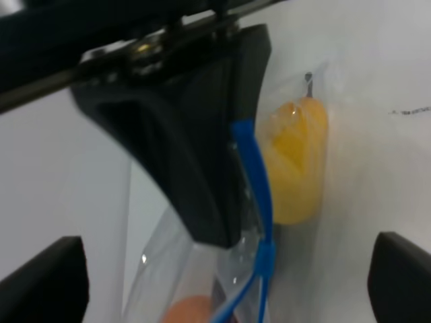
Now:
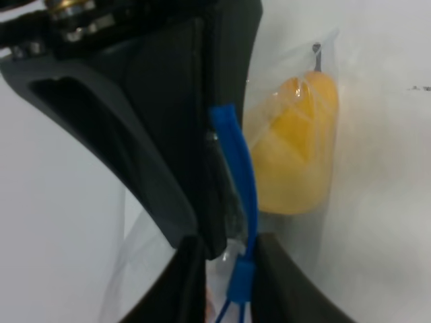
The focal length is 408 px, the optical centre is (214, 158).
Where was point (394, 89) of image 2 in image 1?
[376, 113]
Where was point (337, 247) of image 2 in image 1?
[328, 255]
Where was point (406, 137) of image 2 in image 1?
[387, 155]
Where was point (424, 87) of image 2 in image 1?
[402, 112]
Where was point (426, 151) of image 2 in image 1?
[405, 167]
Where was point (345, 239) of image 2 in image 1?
[335, 247]
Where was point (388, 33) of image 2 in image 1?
[371, 65]
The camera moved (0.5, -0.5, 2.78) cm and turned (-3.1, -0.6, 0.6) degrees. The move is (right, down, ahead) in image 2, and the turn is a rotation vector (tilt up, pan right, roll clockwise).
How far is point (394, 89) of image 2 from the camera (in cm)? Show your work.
Match in image 1: (376, 113)
Lens distortion: small
With the camera's turn undone = (376, 113) rotated by (3.1, 0.6, -0.6) degrees = (382, 89)
Disparity in x = 382 - 394 = -12 px
Pixels from centre = 382 - 214 = 168 px
Depth = (focal length * move right - pixels from centre * move ahead) / disparity = (408 * 0.5 - 168 * 2.78) / (-12) = (204 - 467.04) / (-12) = -263.04 / (-12) = 21.9 cm
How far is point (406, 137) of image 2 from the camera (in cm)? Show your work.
Match in image 1: (387, 155)
Lens distortion: small
With the camera's turn undone = (387, 155) rotated by (3.1, 0.6, -0.6) degrees = (392, 131)
Disparity in x = 392 - 406 = -14 px
Pixels from centre = 392 - 214 = 178 px
Depth = (focal length * move right - pixels from centre * move ahead) / disparity = (408 * 0.5 - 178 * 2.78) / (-14) = (204 - 494.84) / (-14) = -290.84 / (-14) = 20.8 cm
